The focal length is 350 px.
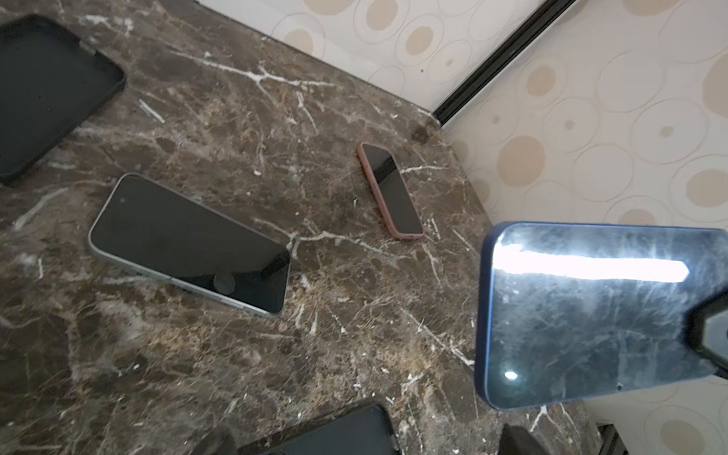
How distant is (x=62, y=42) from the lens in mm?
300

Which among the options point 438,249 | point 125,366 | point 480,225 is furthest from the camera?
point 480,225

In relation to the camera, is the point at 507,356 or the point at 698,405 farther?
the point at 698,405

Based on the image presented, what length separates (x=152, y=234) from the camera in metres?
0.262

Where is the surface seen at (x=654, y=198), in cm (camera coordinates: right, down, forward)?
(51.2, -4.6, 61.8)

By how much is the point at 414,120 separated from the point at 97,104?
0.563m

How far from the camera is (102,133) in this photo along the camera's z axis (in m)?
0.286

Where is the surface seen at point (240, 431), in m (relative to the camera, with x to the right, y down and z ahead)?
(-0.086, 0.134, 0.241)

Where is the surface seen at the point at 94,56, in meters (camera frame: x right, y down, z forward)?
(-0.232, -0.137, 0.314)

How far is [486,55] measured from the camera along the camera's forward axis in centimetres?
79.3

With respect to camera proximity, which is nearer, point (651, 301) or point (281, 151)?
point (651, 301)

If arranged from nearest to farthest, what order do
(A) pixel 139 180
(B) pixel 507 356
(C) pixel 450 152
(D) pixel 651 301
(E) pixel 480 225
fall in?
1. (B) pixel 507 356
2. (D) pixel 651 301
3. (A) pixel 139 180
4. (E) pixel 480 225
5. (C) pixel 450 152

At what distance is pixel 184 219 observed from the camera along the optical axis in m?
0.285

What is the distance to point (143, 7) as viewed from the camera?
0.390m

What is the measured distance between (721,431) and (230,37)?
923 millimetres

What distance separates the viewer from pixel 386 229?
1.573ft

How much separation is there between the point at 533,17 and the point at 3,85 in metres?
0.825

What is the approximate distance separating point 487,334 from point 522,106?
0.772m

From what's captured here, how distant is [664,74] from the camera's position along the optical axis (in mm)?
614

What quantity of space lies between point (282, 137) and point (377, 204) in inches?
5.95

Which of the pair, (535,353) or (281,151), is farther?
(281,151)

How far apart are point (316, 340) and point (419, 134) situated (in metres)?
0.512

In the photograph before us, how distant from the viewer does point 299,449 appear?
0.843 feet
